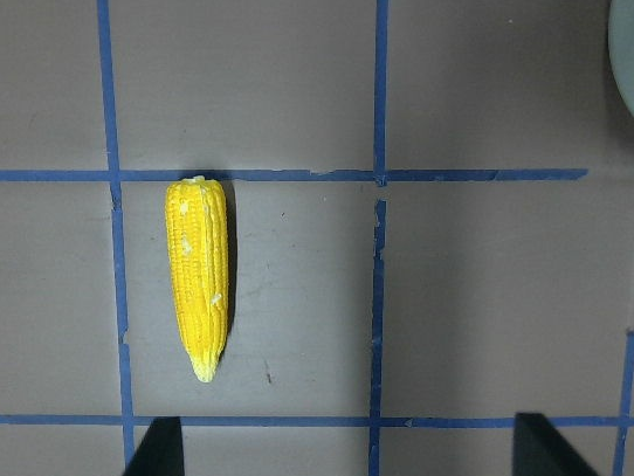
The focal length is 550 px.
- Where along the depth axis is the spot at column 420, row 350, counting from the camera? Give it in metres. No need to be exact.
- Somewhere near 0.45 metres.
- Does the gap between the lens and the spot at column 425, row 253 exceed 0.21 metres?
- yes
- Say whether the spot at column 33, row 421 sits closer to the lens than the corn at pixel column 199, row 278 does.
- no
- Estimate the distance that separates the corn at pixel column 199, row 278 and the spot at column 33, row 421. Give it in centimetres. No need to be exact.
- 22 centimetres or so.
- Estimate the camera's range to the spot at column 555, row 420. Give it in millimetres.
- Estimated at 468 millimetres.
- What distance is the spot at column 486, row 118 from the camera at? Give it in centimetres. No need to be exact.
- I'd say 41 centimetres.
